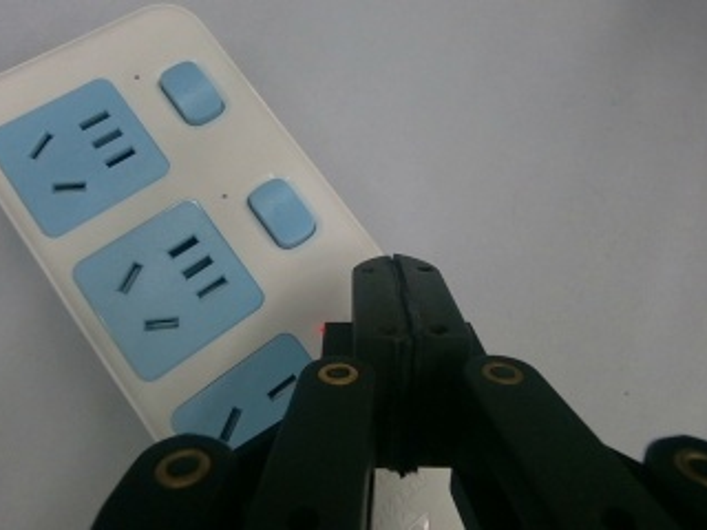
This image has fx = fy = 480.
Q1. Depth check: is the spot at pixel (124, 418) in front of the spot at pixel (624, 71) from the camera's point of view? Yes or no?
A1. Yes.

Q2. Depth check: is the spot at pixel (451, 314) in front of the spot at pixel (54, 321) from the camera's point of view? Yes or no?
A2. Yes.

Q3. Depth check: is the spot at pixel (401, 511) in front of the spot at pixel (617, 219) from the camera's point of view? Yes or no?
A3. Yes.

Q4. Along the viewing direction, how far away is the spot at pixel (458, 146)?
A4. About 17.1 centimeters.

